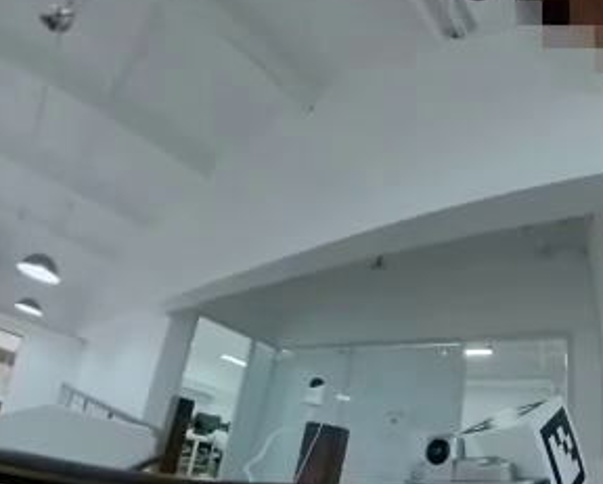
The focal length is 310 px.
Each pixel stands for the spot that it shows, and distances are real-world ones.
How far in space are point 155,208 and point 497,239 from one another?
3941 millimetres

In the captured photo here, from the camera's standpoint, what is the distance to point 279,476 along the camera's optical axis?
3.15m

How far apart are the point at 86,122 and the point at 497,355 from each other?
264.10 inches

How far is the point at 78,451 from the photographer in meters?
1.47

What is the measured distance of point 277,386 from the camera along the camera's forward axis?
13.256 ft

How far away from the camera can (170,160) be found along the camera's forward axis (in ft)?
11.26

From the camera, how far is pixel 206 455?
16.307 feet

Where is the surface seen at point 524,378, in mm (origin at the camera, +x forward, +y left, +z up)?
(4843, -4084, -2127)

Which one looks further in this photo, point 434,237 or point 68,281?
point 68,281

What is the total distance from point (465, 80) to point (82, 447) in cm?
324.0

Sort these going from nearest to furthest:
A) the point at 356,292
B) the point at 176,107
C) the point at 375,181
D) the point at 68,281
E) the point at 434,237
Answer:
1. the point at 434,237
2. the point at 375,181
3. the point at 176,107
4. the point at 356,292
5. the point at 68,281

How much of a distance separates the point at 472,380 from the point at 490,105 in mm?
5615

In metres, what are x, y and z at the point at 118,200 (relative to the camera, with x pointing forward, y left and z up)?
(4.052, 2.475, 0.696)

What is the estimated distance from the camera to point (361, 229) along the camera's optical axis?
159.3 cm

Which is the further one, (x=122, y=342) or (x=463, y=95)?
(x=122, y=342)

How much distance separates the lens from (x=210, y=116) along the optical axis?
300.7 centimetres

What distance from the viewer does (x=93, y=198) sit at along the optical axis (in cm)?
384.2

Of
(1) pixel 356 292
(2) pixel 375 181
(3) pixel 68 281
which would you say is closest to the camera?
(2) pixel 375 181

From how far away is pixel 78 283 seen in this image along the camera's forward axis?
5.50 meters

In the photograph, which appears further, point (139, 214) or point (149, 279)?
point (139, 214)

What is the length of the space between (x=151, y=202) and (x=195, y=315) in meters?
1.69

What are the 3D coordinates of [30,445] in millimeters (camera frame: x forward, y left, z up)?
(1247, 1696, -1168)

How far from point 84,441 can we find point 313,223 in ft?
6.93
